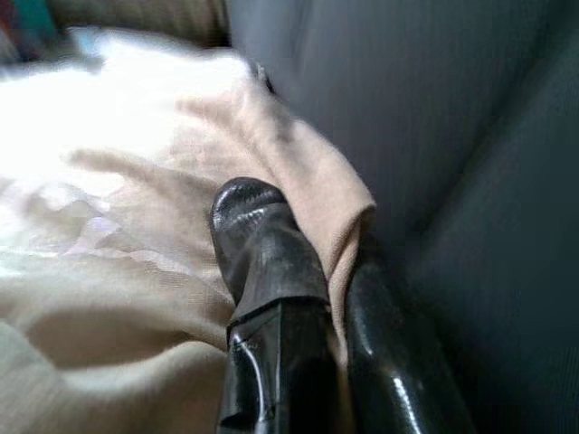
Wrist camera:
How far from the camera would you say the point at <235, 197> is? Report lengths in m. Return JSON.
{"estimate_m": 0.092}
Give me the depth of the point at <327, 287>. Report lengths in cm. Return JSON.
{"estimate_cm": 6.2}
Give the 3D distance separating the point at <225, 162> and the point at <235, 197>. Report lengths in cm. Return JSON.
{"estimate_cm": 3.5}
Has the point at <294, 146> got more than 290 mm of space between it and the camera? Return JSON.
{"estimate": false}
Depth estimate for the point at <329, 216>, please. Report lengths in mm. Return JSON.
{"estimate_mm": 74}
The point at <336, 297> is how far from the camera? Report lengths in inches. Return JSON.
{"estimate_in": 2.4}
